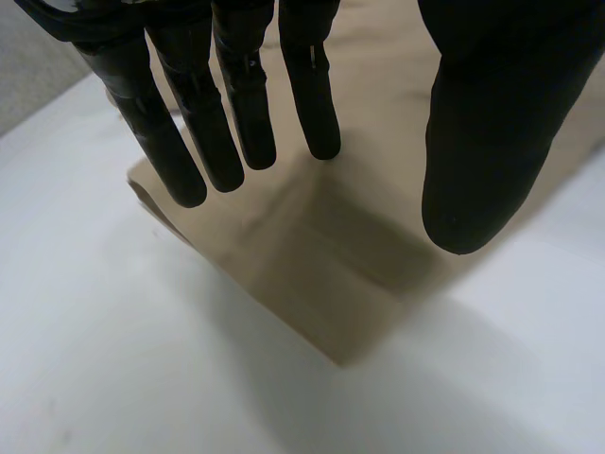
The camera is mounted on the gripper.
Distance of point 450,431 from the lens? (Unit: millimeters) 124
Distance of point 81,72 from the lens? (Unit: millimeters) 626
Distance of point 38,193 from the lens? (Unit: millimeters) 366
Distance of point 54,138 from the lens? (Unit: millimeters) 470
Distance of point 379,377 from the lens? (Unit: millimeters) 142
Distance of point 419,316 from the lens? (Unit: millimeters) 150
